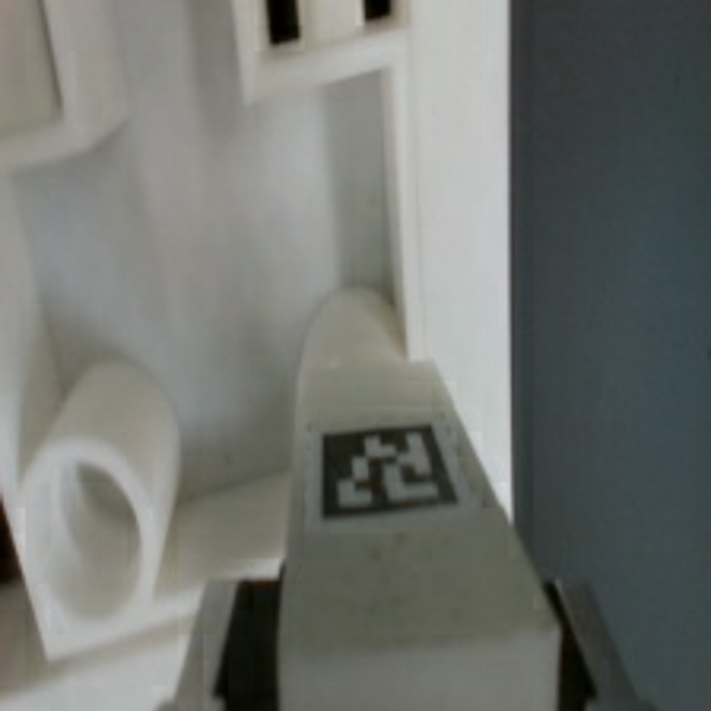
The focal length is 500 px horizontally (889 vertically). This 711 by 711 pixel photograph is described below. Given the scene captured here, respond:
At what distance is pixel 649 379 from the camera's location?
163 mm

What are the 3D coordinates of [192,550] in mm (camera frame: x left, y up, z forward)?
(47, -31, 139)

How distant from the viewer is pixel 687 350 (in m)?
0.163

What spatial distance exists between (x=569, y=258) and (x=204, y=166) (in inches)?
4.20

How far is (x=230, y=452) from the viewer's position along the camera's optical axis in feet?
0.496

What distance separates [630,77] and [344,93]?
81 millimetres

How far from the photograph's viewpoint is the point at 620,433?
16.7cm

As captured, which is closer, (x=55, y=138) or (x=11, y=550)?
(x=55, y=138)

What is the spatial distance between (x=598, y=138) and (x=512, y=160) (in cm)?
2.5

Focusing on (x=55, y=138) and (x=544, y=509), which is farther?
(x=544, y=509)

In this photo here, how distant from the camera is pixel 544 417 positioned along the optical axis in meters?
0.162

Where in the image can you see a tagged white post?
[388, 477]

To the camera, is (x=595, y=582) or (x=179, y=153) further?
(x=595, y=582)

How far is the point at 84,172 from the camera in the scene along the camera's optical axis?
0.131m

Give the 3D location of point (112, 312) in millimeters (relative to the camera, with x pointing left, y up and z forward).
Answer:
(68, 6, 139)

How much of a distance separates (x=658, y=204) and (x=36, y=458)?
17.4 cm

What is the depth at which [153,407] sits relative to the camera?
140 millimetres

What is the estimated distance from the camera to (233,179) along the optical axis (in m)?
0.135
